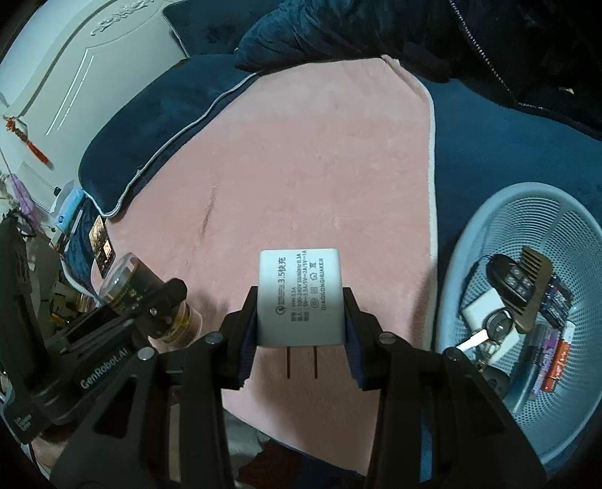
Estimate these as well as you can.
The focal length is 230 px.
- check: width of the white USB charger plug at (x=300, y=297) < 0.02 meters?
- No
